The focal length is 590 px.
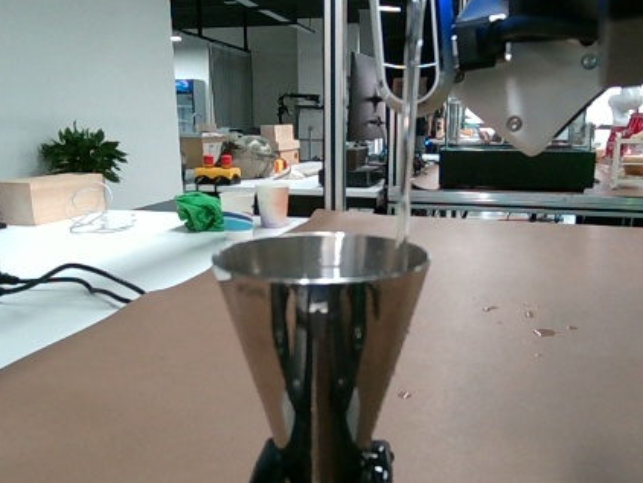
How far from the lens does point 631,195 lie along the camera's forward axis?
1722 millimetres

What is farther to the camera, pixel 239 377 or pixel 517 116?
pixel 239 377

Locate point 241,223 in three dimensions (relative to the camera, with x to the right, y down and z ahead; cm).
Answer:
(-15.1, -3.4, 114.6)

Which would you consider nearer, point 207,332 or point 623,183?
point 207,332

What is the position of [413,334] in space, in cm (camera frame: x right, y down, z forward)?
(9.3, 9.3, 58.6)

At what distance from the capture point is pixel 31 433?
40.7 centimetres

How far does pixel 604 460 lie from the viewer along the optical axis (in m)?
0.354

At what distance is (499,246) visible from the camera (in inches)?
39.67

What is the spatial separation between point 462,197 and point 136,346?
142.0cm

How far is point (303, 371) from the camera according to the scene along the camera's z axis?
11.5cm

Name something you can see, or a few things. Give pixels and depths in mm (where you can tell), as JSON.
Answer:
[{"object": "metal cup", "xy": [320, 342], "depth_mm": 112}, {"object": "stream", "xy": [404, 128]}]

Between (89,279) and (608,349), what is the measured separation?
2.185ft

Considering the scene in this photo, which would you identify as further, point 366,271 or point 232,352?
point 232,352

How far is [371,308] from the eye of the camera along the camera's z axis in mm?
112

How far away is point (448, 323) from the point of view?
0.615 metres

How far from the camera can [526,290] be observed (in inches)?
29.00

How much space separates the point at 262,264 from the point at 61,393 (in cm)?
39.7

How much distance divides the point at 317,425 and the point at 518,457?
0.948ft
